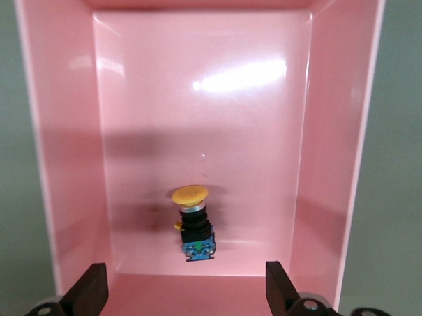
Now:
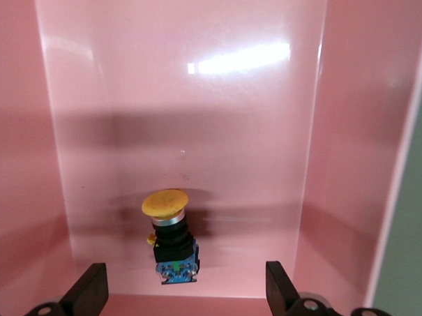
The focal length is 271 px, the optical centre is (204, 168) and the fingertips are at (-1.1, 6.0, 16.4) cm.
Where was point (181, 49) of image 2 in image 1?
[202, 78]
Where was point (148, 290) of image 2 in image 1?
[175, 267]
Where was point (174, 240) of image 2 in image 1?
[197, 224]
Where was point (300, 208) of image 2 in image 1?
[295, 200]
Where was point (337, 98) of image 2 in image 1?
[320, 113]
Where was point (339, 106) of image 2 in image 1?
[321, 119]
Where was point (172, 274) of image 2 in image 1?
[195, 253]
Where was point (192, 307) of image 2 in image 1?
[210, 282]
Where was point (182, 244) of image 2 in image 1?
[203, 228]
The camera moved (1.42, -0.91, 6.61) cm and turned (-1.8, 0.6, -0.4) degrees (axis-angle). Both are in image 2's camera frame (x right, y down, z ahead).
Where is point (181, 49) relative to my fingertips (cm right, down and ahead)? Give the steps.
In image 1: (202, 78)
Lens distortion: small
Corrected for the turn = (202, 78) rotated by (1.8, -0.6, 0.4) degrees = (200, 68)
Parallax in x = 200 - 181 = 19 px
Pixels from centre = 200 - 204 = -4 px
Depth = (focal length · move right - pixels from centre · move ahead) / parallax = (271 · 1.42 - (-4) · 6.61) / 19 = (384.82 - (-26.44)) / 19 = 411.26 / 19 = 21.6 cm
Right of the camera = (x - centre x) · depth / focal length = (181 - 204) · 21.6 / 271 = -1.8 cm
Down from the camera = (y - centre y) · depth / focal length = (49 - 168) · 21.6 / 271 = -9.5 cm
Offset = (right, down, depth) - fingertips = (-1.8, -9.5, 21.6) - (-1.1, 6.0, 16.4) = (-0.7, -15.5, 5.2) cm
Is that point where the fingertips would close? no
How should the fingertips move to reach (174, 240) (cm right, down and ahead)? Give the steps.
In image 1: (197, 224)
Lens distortion: small
Corrected for the turn = (197, 224) rotated by (1.8, -0.6, 0.4) degrees = (194, 215)
Parallax in y = 215 - 240 = -25 px
Pixels from centre = 215 - 168 = 47 px
Depth = (focal length · move down - pixels from centre · move ahead) / parallax = (271 · (-0.91) - 47 · 6.61) / (-25) = (-246.61 - 310.67) / (-25) = -557.28 / (-25) = 22.3 cm
Right of the camera = (x - centre x) · depth / focal length = (174 - 204) · 22.3 / 271 = -2.5 cm
Down from the camera = (y - centre y) · depth / focal length = (240 - 168) · 22.3 / 271 = 5.9 cm
Offset = (right, down, depth) - fingertips = (-2.5, 5.9, 22.3) - (-1.1, 6.0, 16.4) = (-1.4, -0.1, 5.9) cm
Is that point where the fingertips would close? no
